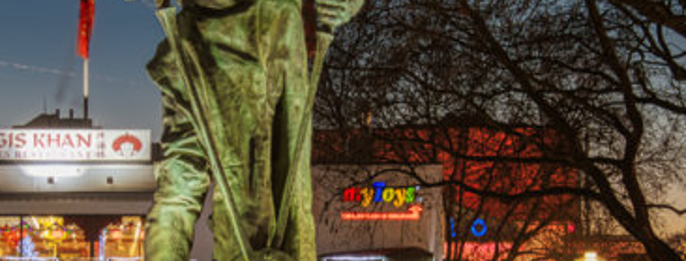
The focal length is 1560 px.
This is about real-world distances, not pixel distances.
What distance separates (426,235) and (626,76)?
89.5ft

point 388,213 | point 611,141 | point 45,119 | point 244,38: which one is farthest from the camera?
point 45,119

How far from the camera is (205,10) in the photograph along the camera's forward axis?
692 centimetres

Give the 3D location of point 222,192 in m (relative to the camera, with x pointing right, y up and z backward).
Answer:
(-0.54, -0.28, -6.95)

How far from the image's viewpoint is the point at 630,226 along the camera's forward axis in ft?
71.8

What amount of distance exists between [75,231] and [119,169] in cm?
230

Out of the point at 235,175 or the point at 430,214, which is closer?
the point at 235,175

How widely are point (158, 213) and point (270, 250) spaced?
850 mm

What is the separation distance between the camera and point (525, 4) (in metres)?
18.6

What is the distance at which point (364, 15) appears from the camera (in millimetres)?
21062

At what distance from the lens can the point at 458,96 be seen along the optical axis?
2182 centimetres

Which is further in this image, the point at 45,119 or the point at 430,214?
the point at 45,119

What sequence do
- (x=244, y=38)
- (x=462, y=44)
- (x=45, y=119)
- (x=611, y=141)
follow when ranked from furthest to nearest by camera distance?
(x=45, y=119) → (x=611, y=141) → (x=462, y=44) → (x=244, y=38)

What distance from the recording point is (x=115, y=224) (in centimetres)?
4723

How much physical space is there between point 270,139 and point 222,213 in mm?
434

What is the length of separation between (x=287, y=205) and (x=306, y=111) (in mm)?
432

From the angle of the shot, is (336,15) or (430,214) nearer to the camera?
(336,15)

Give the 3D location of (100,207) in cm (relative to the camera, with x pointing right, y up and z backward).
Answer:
(-729, -231, -4644)

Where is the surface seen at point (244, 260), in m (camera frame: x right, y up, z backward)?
(-0.43, -0.56, -6.71)

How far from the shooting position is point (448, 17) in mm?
20497

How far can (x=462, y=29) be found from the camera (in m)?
20.5

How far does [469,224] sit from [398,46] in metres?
23.7

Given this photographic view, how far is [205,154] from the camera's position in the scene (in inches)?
283
